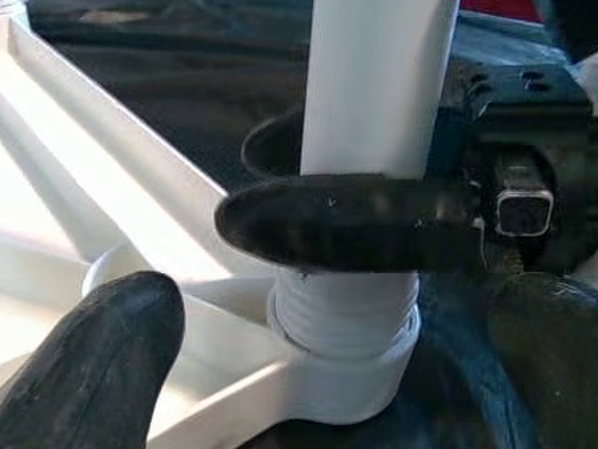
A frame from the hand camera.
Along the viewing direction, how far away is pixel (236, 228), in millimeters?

142 mm.

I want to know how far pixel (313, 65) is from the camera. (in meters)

0.142 m.

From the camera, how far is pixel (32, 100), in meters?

0.361 m.

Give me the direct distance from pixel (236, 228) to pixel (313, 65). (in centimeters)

4.7 cm.

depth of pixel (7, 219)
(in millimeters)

258 mm.

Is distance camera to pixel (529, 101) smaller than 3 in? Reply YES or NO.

NO.

